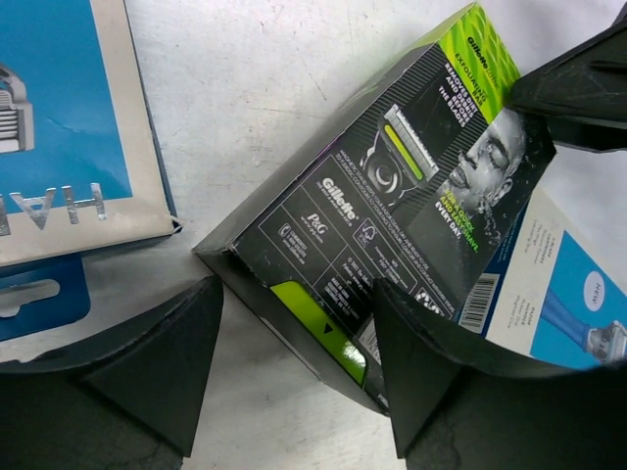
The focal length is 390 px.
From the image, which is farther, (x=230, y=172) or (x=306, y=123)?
(x=306, y=123)

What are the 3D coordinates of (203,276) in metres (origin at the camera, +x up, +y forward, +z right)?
(-0.017, 0.172, -0.048)

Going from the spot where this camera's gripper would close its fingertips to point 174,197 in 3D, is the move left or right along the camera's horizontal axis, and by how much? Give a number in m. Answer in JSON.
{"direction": "left", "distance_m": 0.055}

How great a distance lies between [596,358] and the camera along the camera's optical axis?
0.268 meters

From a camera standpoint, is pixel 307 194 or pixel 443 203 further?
pixel 443 203

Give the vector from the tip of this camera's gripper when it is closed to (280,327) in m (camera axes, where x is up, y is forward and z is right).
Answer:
(-0.020, 0.012, -0.008)

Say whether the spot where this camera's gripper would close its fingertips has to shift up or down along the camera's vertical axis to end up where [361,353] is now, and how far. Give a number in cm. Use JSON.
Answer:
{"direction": "down", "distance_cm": 2.6}

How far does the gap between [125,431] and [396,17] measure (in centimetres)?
25.7

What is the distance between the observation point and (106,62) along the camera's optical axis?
12.8 centimetres

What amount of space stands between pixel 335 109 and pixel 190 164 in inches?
3.43

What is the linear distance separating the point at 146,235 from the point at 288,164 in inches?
2.94

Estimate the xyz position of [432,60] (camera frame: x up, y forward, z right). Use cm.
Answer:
(8.2, 17.4, 5.5)

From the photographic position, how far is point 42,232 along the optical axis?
0.381 ft

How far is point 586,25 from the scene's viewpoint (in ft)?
1.167

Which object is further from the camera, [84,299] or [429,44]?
[429,44]

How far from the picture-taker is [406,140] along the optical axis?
16.2cm

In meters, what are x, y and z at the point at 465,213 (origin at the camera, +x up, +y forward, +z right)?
(0.012, 0.176, 0.071)

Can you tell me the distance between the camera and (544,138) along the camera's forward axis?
0.698 feet

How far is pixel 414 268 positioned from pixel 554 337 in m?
0.150

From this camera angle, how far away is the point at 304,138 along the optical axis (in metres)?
0.201

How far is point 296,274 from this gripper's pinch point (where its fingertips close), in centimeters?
1.6

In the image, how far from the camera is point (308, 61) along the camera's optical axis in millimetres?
205

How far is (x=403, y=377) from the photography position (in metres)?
0.099

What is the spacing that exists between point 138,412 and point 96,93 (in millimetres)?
104

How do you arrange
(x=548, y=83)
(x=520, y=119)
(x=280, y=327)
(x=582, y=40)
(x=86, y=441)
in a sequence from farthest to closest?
(x=582, y=40) → (x=520, y=119) → (x=548, y=83) → (x=280, y=327) → (x=86, y=441)

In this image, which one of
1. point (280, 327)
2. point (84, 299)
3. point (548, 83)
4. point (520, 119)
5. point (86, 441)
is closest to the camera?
point (86, 441)

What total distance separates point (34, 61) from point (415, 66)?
0.143 metres
